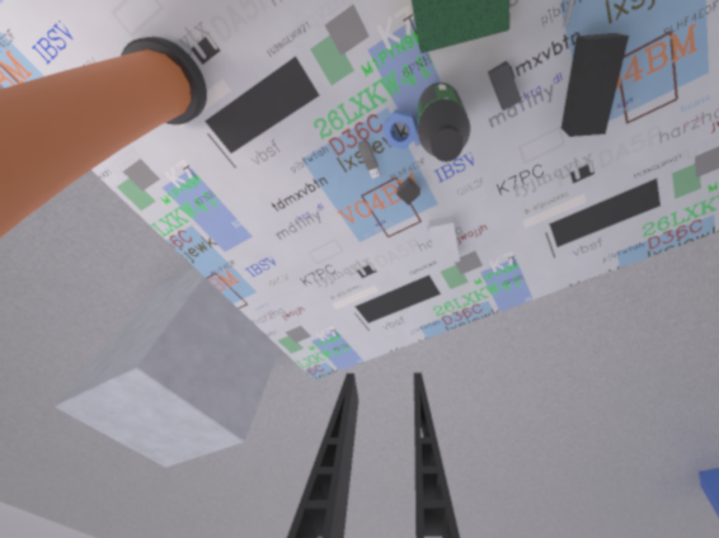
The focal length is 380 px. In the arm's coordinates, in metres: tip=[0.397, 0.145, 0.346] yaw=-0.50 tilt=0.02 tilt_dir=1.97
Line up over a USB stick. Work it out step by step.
USB stick: at (369, 157)
Spot straight below the gripper: (407, 109)
Error right in the image: about -0.051 m
Error up in the image: about -0.056 m
Image right, in the arm's axes = (cos(yaw), sin(yaw)) = (cos(-0.50), sin(-0.50)) = (0.878, -0.479)
Image up, in the arm's axes = (-sin(yaw), cos(yaw)) = (0.479, 0.878)
Move = error right * image right + error up * image up = -0.051 * (0.878, -0.479) + (-0.056) * (0.479, 0.878) = (-0.072, -0.025) m
Target = tip + move = (0.397, 0.145) + (-0.072, -0.025) = (0.325, 0.120) m
Length of the move = sqrt((-0.072)^2 + (-0.025)^2) = 0.076 m
Lined up to begin with (within 0.02 m)? 0.076 >= 0.02, so no
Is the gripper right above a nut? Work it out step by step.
Nut: at (404, 118)
Spot straight below the gripper: (407, 109)
Error right in the image: about -0.002 m
Error up in the image: about -0.006 m
Image right, in the arm's axes = (cos(yaw), sin(yaw)) = (cos(-0.50), sin(-0.50)) = (0.878, -0.479)
Image up, in the arm's axes = (-sin(yaw), cos(yaw)) = (0.479, 0.878)
Move = error right * image right + error up * image up = -0.002 * (0.878, -0.479) + (-0.006) * (0.479, 0.878) = (-0.005, -0.004) m
Target = tip + move = (0.397, 0.145) + (-0.005, -0.004) = (0.392, 0.141) m
Length of the move = sqrt((-0.005)^2 + (-0.004)^2) = 0.006 m
Lined up (within 0.02 m)? 0.006 < 0.02, so yes
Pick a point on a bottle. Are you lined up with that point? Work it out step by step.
Bottle: at (442, 122)
Spot straight below the gripper: (407, 109)
Error right in the image: about 0.037 m
Error up in the image: about 0.018 m (measured parallel to the ground, though from here the point appears below the landing spot)
Image right, in the arm's axes = (cos(yaw), sin(yaw)) = (cos(-0.50), sin(-0.50)) = (0.878, -0.479)
Image up, in the arm's axes = (-sin(yaw), cos(yaw)) = (0.479, 0.878)
Move = error right * image right + error up * image up = 0.037 * (0.878, -0.479) + 0.018 * (0.479, 0.878) = (0.041, -0.002) m
Target = tip + move = (0.397, 0.145) + (0.041, -0.002) = (0.438, 0.143) m
Length of the move = sqrt(0.041^2 + (-0.002)^2) = 0.041 m
Lined up (within 0.02 m)? 0.041 >= 0.02, so no
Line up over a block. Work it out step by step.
Block: at (408, 190)
Spot straight below the gripper: (407, 109)
Error right in the image: about 0.001 m
Error up in the image: about -0.096 m
Image right, in the arm's axes = (cos(yaw), sin(yaw)) = (cos(-0.50), sin(-0.50)) = (0.878, -0.479)
Image up, in the arm's axes = (-sin(yaw), cos(yaw)) = (0.479, 0.878)
Move = error right * image right + error up * image up = 0.001 * (0.878, -0.479) + (-0.096) * (0.479, 0.878) = (-0.045, -0.085) m
Target = tip + move = (0.397, 0.145) + (-0.045, -0.085) = (0.352, 0.060) m
Length of the move = sqrt((-0.045)^2 + (-0.085)^2) = 0.096 m
Lined up to begin with (within 0.02 m)? 0.096 >= 0.02, so no
